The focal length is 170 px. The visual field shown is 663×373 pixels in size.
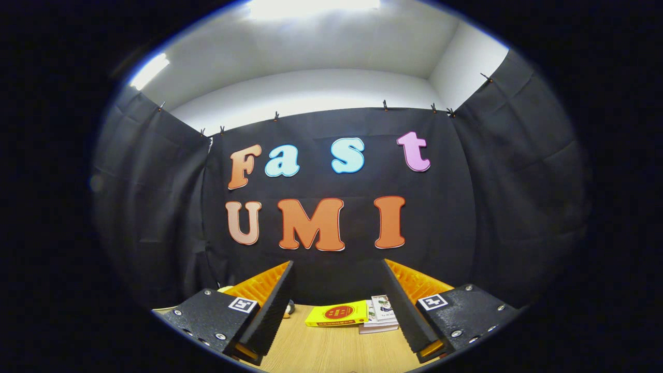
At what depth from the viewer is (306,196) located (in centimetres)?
92.7

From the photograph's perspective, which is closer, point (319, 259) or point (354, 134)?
point (319, 259)

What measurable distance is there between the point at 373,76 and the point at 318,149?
151.2cm

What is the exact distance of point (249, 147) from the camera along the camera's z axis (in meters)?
1.103

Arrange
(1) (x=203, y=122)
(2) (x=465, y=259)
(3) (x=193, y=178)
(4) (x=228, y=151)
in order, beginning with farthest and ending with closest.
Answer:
1. (1) (x=203, y=122)
2. (4) (x=228, y=151)
3. (3) (x=193, y=178)
4. (2) (x=465, y=259)

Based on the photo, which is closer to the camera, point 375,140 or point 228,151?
point 375,140

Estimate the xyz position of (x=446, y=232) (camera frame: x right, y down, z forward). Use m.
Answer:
(0.601, 0.249, 0.774)

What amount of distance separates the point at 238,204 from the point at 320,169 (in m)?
0.607

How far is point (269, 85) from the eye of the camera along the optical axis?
1.575 m

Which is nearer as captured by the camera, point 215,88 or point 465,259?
point 465,259

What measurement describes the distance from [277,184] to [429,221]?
900 millimetres

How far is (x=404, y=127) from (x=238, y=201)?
1.230 m

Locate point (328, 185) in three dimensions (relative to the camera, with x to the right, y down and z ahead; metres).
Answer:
(-0.045, -0.051, 0.926)

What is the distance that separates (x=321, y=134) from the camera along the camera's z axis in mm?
1037

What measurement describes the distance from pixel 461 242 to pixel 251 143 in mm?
1588

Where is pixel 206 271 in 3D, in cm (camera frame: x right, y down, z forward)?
(-95.4, 66.1, 84.0)

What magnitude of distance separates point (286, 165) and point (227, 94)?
198.3 centimetres

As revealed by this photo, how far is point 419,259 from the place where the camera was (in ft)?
2.504

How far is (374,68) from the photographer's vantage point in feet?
5.252

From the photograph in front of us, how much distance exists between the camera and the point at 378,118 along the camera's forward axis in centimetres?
102.3

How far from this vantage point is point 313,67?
1.602 meters

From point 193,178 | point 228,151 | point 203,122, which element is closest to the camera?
point 193,178

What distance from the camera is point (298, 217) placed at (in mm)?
897
